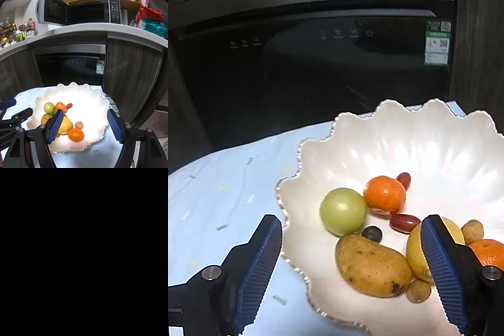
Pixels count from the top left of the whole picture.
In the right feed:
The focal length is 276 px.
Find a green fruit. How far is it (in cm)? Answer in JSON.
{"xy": [343, 209], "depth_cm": 25.3}
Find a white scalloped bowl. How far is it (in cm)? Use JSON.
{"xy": [448, 154], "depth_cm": 33.0}
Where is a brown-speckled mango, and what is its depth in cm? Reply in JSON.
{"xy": [371, 266], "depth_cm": 21.5}
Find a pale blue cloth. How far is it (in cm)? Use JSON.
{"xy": [211, 203], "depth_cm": 32.3}
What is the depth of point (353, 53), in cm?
47.5
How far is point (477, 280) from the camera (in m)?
0.07
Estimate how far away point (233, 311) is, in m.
0.06
